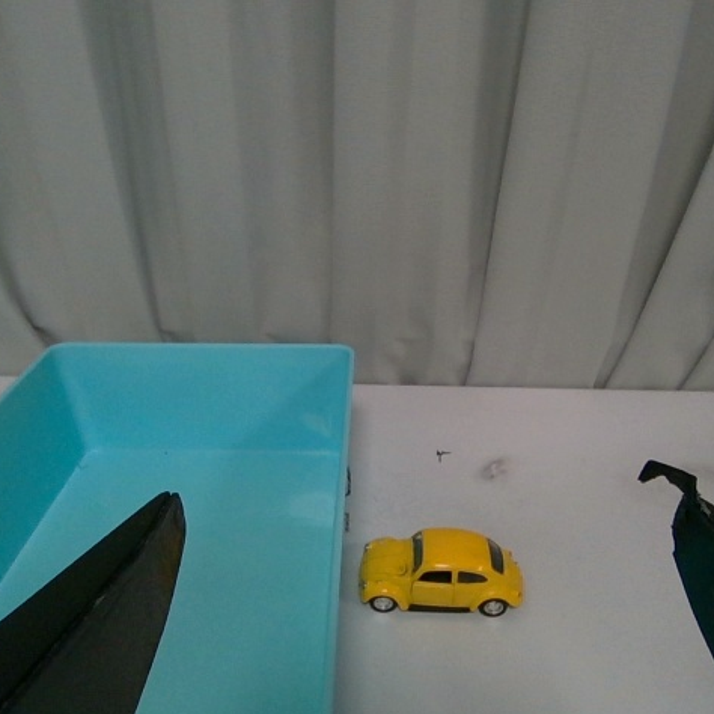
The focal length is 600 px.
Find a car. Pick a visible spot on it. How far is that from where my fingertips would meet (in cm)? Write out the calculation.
Where the fingertips would meet: at (415, 497), depth ≈ 10.2 cm
Car: at (445, 568), depth ≈ 36.3 cm
Forward = object depth − fingertip depth = 36.3 − 10.2 = 26.1 cm
Right of the fingertips ≈ 4.1 cm
Down from the fingertips ≈ 9.9 cm
Total distance = √(forward² + right² + down²) = √(26.1² + 4.1² + 9.9²) = 28.2 cm
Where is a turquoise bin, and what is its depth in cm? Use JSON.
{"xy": [237, 428], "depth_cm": 50.5}
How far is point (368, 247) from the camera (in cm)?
51.1
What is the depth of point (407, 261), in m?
0.519
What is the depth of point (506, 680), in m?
0.348
